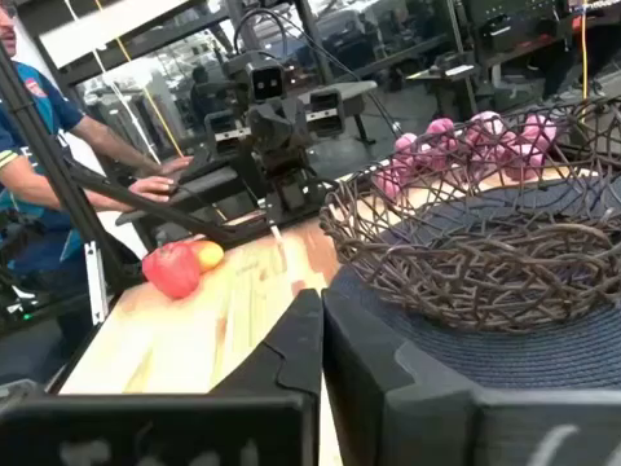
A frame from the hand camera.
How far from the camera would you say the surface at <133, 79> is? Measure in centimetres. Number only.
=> 345.4
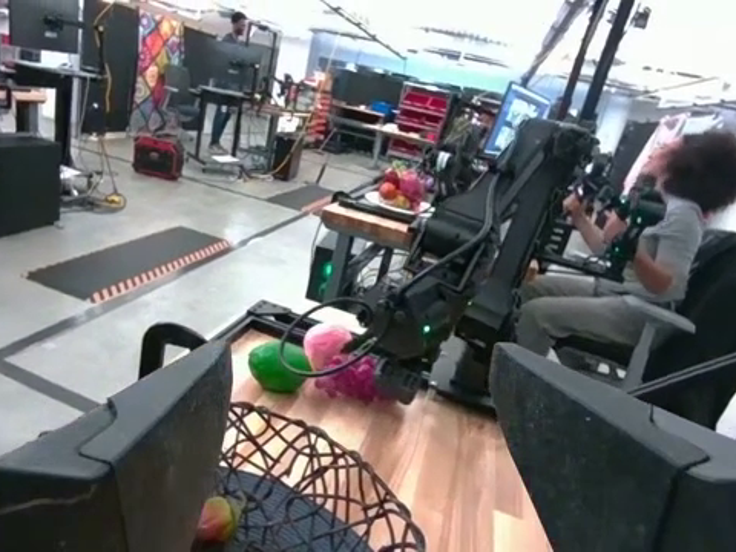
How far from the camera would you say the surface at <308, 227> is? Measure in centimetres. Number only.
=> 460.4
